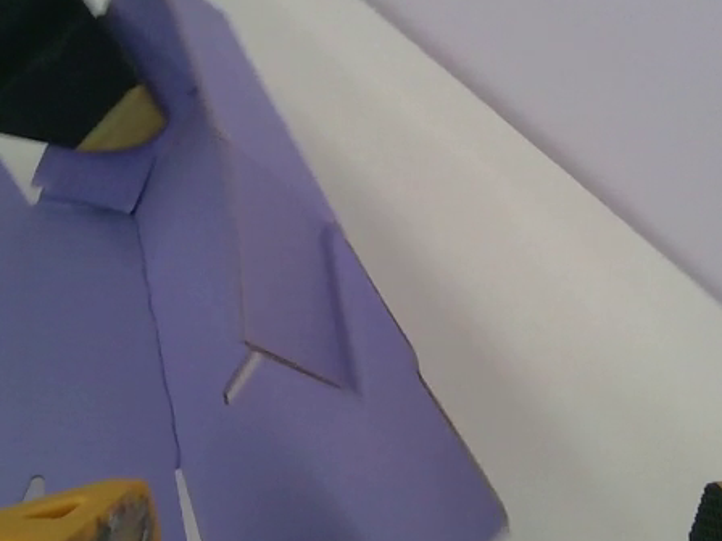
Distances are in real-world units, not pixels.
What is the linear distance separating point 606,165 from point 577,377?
0.21m

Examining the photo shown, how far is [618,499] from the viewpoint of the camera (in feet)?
1.20

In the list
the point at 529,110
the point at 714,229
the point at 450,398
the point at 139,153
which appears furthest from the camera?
the point at 529,110

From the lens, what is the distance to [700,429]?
0.42 meters

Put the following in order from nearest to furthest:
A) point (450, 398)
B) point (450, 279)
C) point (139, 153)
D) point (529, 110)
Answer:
point (139, 153) → point (450, 398) → point (450, 279) → point (529, 110)

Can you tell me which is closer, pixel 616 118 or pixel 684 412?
pixel 684 412

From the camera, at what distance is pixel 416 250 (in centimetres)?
44.1

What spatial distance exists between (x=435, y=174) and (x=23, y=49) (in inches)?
12.68

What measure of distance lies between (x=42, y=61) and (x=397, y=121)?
33.1cm

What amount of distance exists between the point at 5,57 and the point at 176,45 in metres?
0.06

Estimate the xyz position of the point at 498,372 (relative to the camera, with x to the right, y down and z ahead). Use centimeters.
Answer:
(8.9, 6.6, 39.7)

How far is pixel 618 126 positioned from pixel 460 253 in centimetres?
18.3

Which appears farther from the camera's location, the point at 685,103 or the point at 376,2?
the point at 376,2

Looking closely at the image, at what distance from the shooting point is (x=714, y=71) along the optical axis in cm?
42.9

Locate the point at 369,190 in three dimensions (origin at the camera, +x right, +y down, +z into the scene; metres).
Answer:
(0.007, -0.058, 0.463)

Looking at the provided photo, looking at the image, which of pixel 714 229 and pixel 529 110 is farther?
pixel 529 110

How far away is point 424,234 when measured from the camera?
452mm

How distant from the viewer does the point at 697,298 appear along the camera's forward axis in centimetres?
49.9

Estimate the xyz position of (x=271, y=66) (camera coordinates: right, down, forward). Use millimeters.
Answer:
(-71, -163, 516)

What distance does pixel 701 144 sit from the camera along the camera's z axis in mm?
462

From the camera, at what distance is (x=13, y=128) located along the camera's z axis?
23.9cm

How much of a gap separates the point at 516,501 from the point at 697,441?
0.16m

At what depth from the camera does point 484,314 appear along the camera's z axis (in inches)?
16.63
